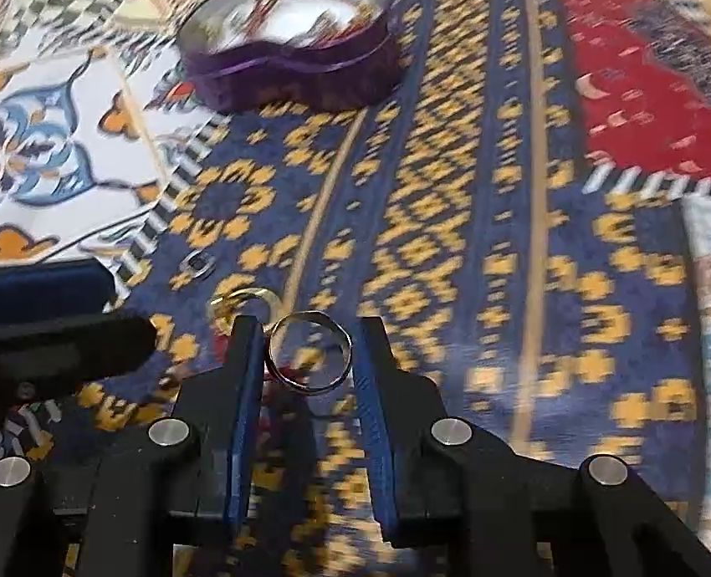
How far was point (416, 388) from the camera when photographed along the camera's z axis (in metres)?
0.10

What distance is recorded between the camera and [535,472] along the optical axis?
0.08m

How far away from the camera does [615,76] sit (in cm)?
18.4

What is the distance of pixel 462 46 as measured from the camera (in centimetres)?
21.1

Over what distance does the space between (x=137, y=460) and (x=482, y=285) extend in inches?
4.08

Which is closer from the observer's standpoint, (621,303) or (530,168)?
(621,303)

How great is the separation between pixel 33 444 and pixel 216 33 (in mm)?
196

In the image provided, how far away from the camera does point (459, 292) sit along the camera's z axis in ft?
0.47

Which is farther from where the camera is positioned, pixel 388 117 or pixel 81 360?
pixel 388 117

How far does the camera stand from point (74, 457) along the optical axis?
0.433 feet

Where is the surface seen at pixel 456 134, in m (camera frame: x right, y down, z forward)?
(0.038, -0.056, 0.184)

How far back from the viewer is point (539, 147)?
170mm

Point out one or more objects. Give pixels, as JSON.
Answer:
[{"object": "small silver ring", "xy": [198, 265]}, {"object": "silver bangle", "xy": [309, 353]}, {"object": "gold ring", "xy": [232, 301]}]

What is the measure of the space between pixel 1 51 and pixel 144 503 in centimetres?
30.6

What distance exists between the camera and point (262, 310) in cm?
15.6

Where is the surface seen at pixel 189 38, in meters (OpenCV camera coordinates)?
(-0.077, -0.116, 0.212)

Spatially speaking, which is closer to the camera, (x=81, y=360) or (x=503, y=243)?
(x=81, y=360)

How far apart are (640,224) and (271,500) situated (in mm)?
134
